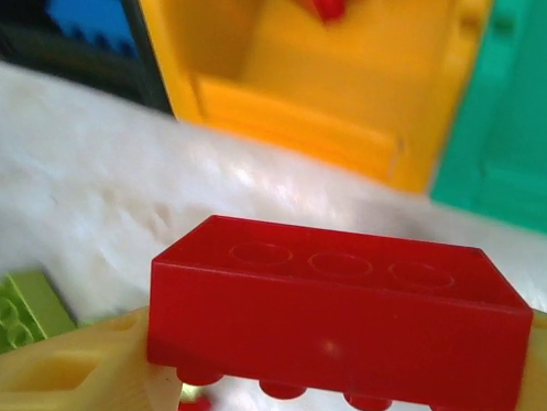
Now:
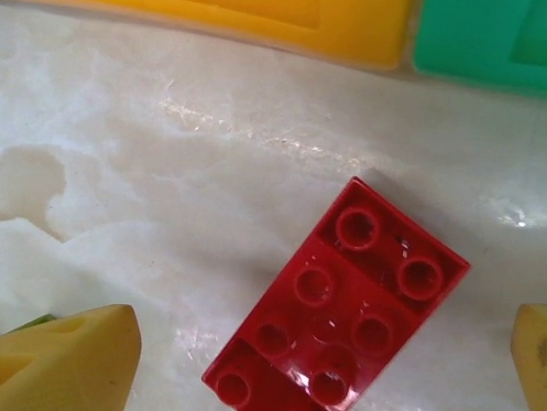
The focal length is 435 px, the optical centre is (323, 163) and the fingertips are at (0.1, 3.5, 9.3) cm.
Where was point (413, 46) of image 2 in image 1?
[429, 191]
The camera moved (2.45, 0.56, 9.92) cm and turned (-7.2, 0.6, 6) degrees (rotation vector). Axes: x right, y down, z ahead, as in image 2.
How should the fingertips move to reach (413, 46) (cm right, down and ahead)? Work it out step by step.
In image 1: (429, 191)
Lens distortion: small
With the camera's turn undone = (429, 191) rotated by (7.2, -0.6, -6) degrees = (424, 125)
Shift in y = 125 - 46 = 79 px
Pixels from centre = 125 - 163 = -38 px
Depth = (focal length × move down - pixels from centre × move ahead) / shift = (435 × 0.56 - (-38) × 9.92) / 79 = (243.6 - (-376.96)) / 79 = 620.56 / 79 = 7.9 cm
Right of the camera = (x - centre x) × depth / focal length = (413 - 323) × 7.9 / 435 = 1.6 cm
Down from the camera = (y - centre y) × depth / focal length = (46 - 163) × 7.9 / 435 = -2.1 cm
From the fingertips = (right, down, depth) - fingertips = (1.6, -2.1, 7.9) - (0.1, 3.5, 9.3) = (1.5, -5.6, -1.4) cm
Between the fingers? no
